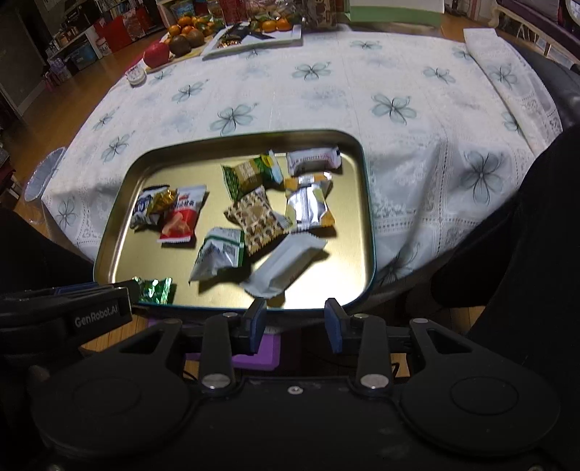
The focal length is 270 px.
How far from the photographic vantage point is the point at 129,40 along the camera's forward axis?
1.932 metres

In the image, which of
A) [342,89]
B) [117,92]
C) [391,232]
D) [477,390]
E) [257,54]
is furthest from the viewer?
[117,92]

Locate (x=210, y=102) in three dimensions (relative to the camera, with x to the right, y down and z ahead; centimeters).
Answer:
(-15.6, -24.4, 42.9)

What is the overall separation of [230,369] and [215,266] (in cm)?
19.6

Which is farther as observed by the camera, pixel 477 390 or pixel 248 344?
pixel 248 344

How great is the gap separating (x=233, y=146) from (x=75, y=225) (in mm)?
371

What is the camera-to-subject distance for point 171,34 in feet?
2.036

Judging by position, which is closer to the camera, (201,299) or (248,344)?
(248,344)

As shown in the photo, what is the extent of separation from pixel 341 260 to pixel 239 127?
0.842 ft

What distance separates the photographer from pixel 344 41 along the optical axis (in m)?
0.504

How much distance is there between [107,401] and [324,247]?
0.779 ft

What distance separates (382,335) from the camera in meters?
0.078

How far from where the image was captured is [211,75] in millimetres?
489

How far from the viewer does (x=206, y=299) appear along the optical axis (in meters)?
0.257

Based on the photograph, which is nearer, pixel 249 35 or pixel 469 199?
pixel 469 199

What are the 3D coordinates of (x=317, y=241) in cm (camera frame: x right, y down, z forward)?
(1.9, 0.4, 24.9)

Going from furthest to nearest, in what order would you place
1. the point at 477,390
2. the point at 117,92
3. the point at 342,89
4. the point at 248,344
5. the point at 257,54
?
the point at 117,92, the point at 257,54, the point at 342,89, the point at 248,344, the point at 477,390

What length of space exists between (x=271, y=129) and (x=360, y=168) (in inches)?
5.95

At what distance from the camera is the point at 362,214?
0.275 metres

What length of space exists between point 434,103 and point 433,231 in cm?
22.3

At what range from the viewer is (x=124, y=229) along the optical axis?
309 mm

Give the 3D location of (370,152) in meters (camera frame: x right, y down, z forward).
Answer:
(0.094, -0.108, 0.324)

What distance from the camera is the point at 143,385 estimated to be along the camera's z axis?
0.049m
